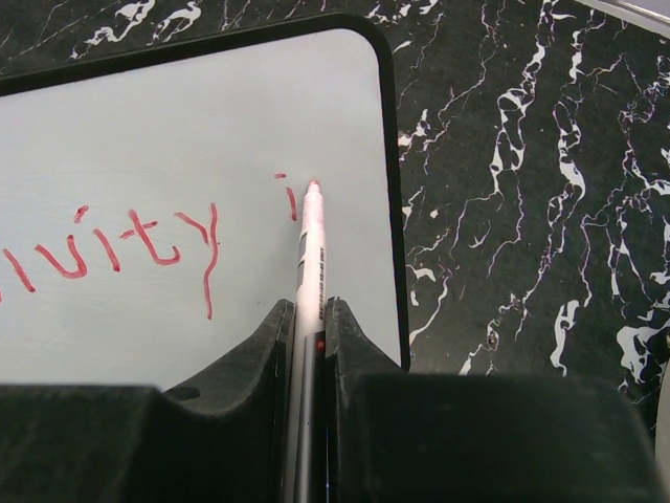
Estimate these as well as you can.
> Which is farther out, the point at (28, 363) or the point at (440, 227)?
The point at (440, 227)
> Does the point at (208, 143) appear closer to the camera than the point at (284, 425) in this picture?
No
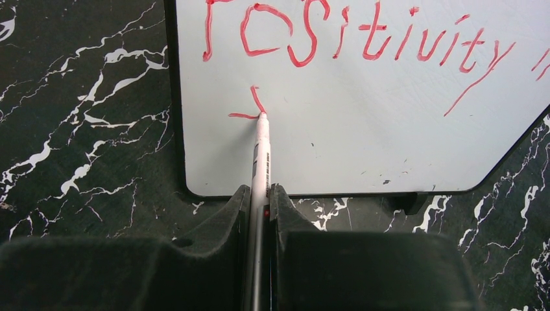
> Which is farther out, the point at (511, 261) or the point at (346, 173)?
The point at (511, 261)
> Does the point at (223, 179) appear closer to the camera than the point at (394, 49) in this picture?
No
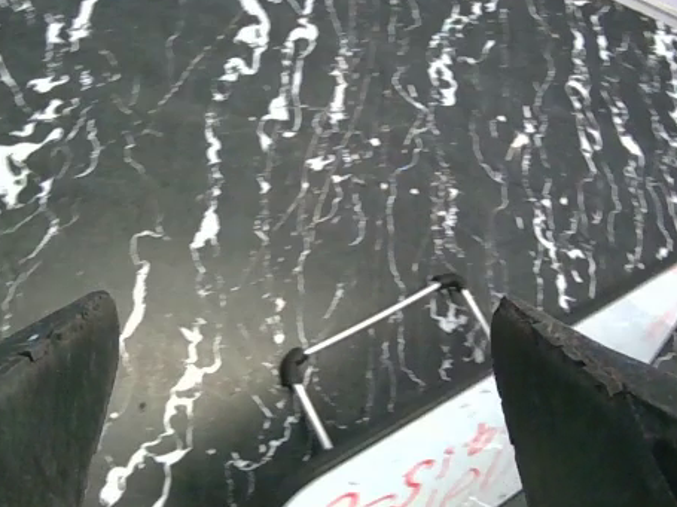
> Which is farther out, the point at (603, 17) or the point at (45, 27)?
The point at (603, 17)
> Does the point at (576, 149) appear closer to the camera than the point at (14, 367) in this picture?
No
